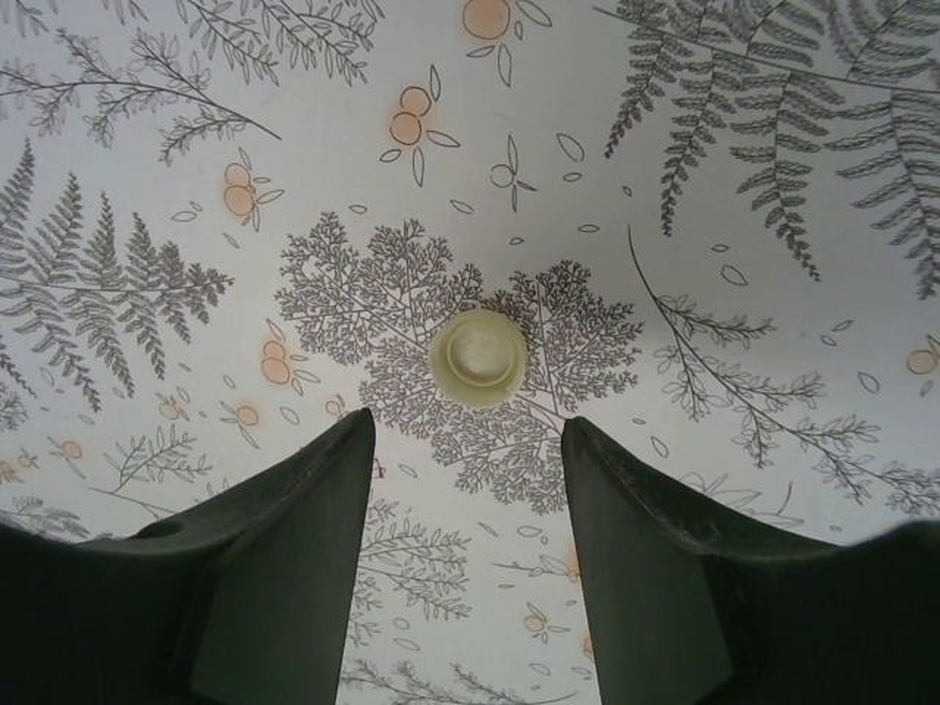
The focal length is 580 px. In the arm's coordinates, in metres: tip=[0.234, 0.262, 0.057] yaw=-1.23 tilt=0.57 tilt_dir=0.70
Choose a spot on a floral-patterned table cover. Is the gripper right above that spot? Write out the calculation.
Floral-patterned table cover: at (764, 190)
Spot straight below the gripper: (494, 370)
Gap right in the image ≈ 0.073 m
Gap up in the image ≈ 0.057 m
Image right, in the arm's axes = (cos(yaw), sin(yaw)) = (cos(-1.23), sin(-1.23)) = (0.334, -0.942)
Image up, in the arm's axes = (-sin(yaw), cos(yaw)) = (0.942, 0.334)
Move = gap right × image right + gap up × image up = 0.073 × (0.334, -0.942) + 0.057 × (0.942, 0.334) = (0.078, -0.050) m
Target = tip + move = (0.234, 0.262) + (0.078, -0.050) = (0.312, 0.212) m
Length of the move = √(0.078² + (-0.050)²) = 0.093 m
Lined up (within 0.02 m)? 0.093 ≥ 0.02, so no
